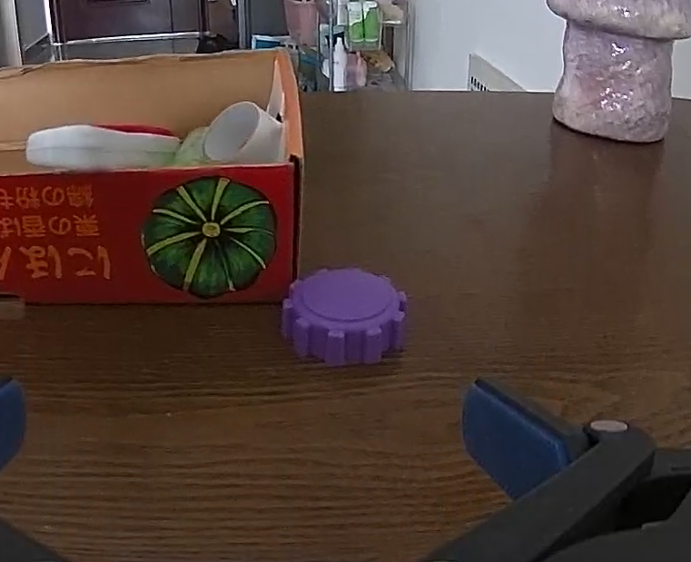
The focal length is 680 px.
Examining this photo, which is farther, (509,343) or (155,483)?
(509,343)

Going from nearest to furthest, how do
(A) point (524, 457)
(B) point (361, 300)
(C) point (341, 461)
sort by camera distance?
(A) point (524, 457)
(C) point (341, 461)
(B) point (361, 300)

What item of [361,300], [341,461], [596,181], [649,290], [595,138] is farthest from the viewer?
[595,138]

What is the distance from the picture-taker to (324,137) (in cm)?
51.4

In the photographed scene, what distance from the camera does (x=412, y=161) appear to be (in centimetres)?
47.7

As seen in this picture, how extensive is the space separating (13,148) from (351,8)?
1.54 metres

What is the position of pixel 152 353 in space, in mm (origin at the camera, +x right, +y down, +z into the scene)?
(-81, 32, 278)

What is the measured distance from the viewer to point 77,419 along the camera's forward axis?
0.786ft

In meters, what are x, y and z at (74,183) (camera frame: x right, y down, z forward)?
(-0.113, -0.040, 0.267)

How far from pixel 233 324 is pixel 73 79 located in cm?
27.6

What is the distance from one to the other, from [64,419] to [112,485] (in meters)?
0.04

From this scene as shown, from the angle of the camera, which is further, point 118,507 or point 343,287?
point 343,287

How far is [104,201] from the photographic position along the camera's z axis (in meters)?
0.27

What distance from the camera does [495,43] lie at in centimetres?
136.1

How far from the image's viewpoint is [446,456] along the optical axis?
23.6 centimetres

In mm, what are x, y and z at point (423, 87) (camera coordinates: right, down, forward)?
(240, -566, 1944)

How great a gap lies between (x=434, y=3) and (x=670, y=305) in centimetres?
163.7

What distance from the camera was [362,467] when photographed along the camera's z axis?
231mm

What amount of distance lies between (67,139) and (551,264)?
25.4 centimetres

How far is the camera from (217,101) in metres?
0.48

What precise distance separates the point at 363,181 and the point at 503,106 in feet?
0.75

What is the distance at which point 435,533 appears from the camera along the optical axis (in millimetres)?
207
